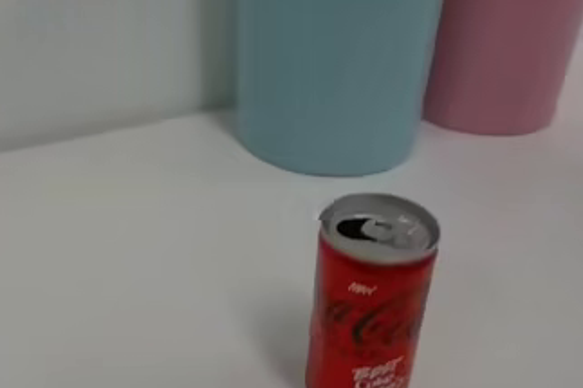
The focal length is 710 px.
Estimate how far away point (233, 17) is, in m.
0.593
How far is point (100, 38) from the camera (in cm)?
54.5
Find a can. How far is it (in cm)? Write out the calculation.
Pixel: (374, 309)
Opposite edges: (312, 303), (423, 315)
Apparent span = sqrt((423 - 312)^2 + (315 - 303)^2) = 112 px
Real span ≈ 5.0 cm
Distance = focal length * real span / apparent span = 710 * 5.0 / 112 = 31.7 cm
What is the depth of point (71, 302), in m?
0.407
